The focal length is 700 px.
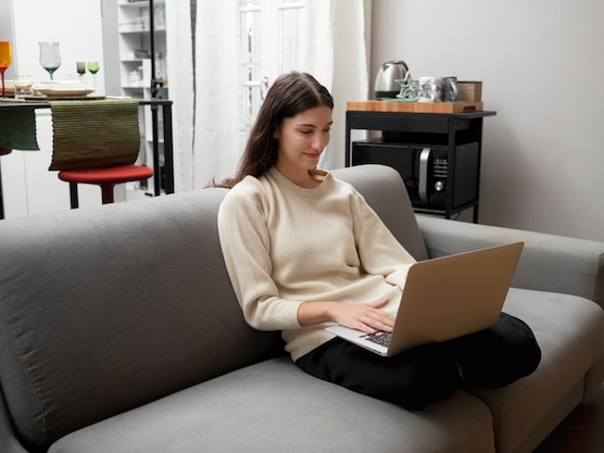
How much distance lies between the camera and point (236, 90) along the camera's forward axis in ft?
14.1

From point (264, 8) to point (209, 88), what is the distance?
602mm

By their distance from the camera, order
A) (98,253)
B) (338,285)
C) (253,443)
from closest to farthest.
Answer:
(253,443) < (98,253) < (338,285)

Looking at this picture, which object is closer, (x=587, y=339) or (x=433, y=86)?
(x=587, y=339)

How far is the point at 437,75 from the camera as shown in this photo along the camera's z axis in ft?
12.0

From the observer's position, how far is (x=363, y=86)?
383cm

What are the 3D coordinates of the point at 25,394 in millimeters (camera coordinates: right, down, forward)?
(-528, 321, 1349)

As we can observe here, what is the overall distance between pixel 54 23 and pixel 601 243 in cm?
385

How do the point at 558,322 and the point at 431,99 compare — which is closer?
the point at 558,322

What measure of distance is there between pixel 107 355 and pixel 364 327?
55cm

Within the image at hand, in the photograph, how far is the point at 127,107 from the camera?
303 cm

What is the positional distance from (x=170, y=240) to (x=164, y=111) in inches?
69.7

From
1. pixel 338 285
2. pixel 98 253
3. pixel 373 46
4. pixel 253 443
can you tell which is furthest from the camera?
pixel 373 46

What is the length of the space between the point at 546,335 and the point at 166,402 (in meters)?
1.07

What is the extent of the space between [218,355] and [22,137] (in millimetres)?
1678

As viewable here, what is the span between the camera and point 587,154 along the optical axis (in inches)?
128

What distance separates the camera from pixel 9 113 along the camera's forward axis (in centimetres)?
288

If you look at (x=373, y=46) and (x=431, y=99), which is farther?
(x=373, y=46)

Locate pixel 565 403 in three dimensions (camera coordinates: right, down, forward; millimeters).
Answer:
(807, 542, 2146)

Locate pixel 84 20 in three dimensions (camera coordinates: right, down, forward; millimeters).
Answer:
(-1523, -1443, 4935)

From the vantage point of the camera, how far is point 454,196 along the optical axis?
3122mm

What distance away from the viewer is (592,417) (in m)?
2.35

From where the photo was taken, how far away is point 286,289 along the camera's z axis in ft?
5.68
